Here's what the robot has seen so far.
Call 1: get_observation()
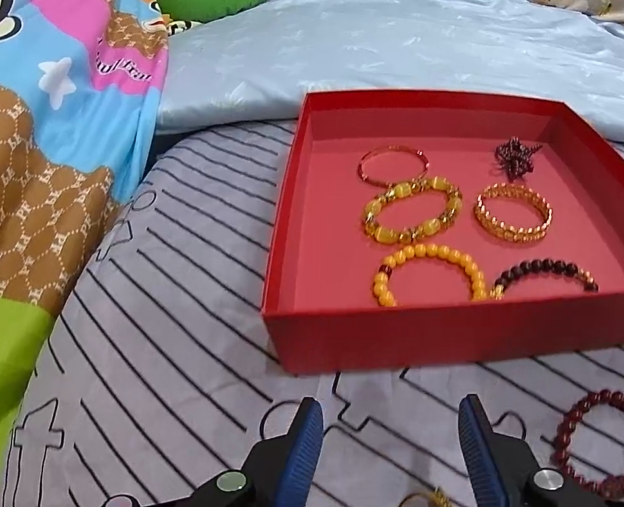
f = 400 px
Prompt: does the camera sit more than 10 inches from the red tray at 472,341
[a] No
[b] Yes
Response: a

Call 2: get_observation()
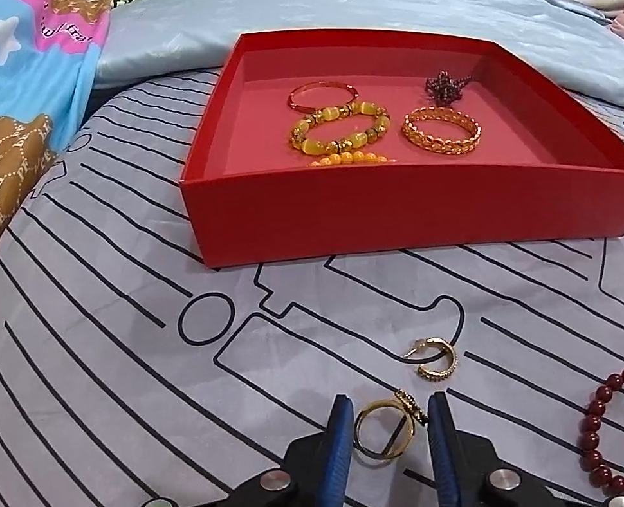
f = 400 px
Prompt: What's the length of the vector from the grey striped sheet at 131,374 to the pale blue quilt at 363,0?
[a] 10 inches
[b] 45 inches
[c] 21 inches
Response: c

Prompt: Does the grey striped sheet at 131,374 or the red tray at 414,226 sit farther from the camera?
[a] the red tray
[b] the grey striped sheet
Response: a

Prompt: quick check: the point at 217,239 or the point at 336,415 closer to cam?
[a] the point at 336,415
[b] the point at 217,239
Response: a

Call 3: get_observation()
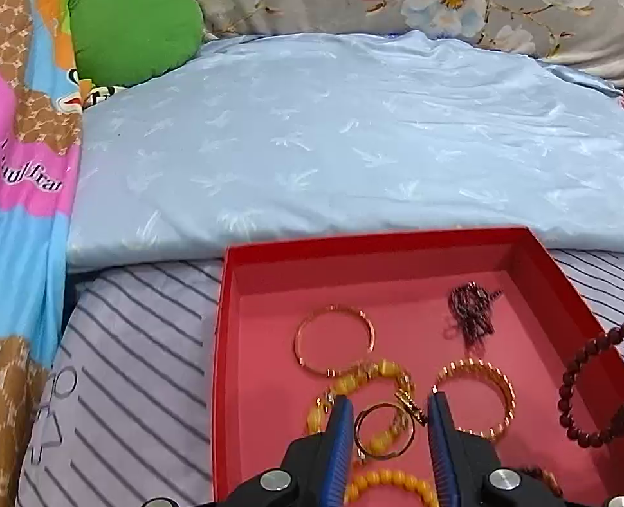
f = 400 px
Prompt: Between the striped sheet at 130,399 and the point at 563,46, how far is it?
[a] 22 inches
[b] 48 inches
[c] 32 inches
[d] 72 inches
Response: b

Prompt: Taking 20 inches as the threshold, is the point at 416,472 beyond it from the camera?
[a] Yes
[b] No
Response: b

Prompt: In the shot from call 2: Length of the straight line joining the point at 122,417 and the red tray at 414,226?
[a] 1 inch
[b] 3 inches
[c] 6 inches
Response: c

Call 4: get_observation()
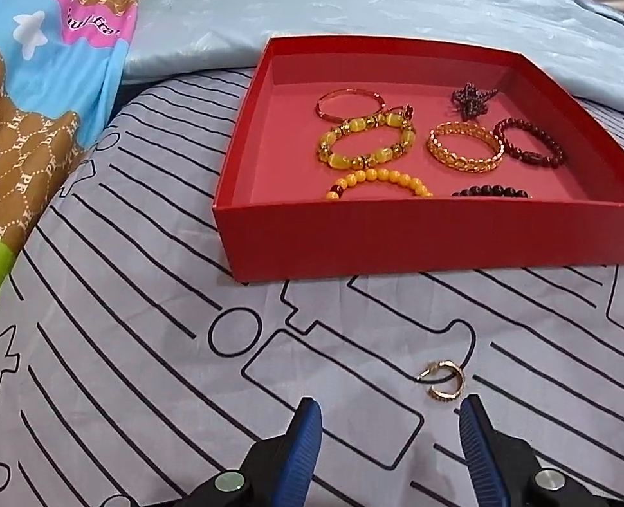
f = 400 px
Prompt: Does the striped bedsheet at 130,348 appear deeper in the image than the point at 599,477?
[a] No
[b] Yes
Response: b

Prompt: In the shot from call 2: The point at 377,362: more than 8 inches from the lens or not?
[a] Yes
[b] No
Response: b

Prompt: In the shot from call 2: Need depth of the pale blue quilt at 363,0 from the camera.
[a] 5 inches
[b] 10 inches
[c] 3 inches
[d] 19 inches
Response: d

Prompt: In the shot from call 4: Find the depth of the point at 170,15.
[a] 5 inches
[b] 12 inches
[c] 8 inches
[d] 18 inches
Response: d

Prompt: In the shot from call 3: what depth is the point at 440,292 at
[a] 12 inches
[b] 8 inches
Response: a

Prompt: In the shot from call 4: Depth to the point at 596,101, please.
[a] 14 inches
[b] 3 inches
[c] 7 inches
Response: a

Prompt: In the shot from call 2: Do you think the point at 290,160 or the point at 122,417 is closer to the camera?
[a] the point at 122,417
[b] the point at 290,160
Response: a

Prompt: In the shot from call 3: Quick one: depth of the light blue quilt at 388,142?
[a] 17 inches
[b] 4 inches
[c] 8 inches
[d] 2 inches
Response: a

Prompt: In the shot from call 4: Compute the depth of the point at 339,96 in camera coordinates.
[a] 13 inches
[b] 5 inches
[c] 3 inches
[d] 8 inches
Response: a

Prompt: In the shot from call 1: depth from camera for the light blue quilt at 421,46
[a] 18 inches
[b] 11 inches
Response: a

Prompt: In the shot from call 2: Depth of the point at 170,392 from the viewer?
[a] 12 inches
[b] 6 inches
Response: b

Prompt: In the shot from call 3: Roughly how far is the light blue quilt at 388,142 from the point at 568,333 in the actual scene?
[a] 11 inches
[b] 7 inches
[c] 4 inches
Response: a

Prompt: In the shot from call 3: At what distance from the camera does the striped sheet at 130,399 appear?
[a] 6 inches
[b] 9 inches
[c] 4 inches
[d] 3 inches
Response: b

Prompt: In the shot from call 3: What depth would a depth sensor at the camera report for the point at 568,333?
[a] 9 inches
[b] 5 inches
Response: a

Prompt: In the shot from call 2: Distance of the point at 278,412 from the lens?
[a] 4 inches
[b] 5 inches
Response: b

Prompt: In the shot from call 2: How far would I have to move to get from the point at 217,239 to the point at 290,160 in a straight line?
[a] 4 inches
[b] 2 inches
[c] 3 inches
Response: a

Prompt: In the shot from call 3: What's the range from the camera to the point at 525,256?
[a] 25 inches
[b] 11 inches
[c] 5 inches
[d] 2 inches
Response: b

